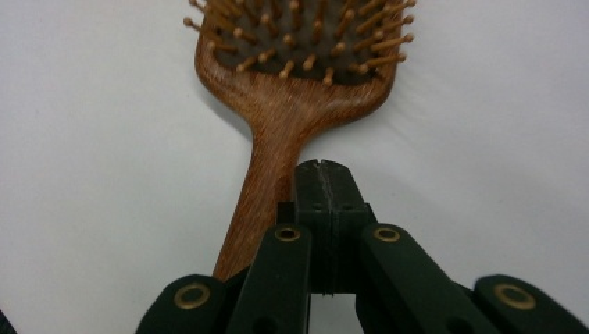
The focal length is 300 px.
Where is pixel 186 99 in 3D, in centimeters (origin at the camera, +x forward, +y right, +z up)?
(13.8, -4.9, 3.1)

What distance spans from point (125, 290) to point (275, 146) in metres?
0.08

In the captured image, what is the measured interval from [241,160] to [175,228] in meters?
0.04

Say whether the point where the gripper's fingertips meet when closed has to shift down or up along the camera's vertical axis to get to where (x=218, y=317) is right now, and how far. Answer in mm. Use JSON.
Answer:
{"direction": "down", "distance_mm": 19}

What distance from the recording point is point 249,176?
0.11 metres

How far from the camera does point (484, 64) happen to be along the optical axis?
0.455 ft

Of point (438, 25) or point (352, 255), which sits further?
point (438, 25)

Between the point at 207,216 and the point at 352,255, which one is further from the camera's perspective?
the point at 207,216

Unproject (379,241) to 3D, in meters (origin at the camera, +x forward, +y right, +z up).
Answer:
(0.067, 0.019, -0.017)

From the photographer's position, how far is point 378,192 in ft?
0.41

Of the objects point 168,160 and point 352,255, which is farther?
point 168,160

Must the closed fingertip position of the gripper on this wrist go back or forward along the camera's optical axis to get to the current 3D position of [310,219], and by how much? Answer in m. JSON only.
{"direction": "back", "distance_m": 0.037}

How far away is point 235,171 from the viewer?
129 mm

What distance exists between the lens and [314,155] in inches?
5.10

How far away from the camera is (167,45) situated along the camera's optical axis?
145 mm

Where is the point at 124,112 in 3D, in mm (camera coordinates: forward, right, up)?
(137, -77, 25)

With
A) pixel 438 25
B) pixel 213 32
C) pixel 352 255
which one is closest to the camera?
pixel 352 255

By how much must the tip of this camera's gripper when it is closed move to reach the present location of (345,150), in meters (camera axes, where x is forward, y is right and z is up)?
(0.017, 0.013, 0.013)

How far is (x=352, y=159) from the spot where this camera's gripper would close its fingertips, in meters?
0.03

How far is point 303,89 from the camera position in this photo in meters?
0.12

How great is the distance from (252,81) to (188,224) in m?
0.06

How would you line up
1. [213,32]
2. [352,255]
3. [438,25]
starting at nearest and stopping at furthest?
[352,255] < [213,32] < [438,25]

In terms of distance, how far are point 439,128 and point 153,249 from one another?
0.13m

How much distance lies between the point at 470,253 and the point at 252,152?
96mm

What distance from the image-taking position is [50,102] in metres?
0.14

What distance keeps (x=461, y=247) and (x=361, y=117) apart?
0.07 metres

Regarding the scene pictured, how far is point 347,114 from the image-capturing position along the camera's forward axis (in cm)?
12.1
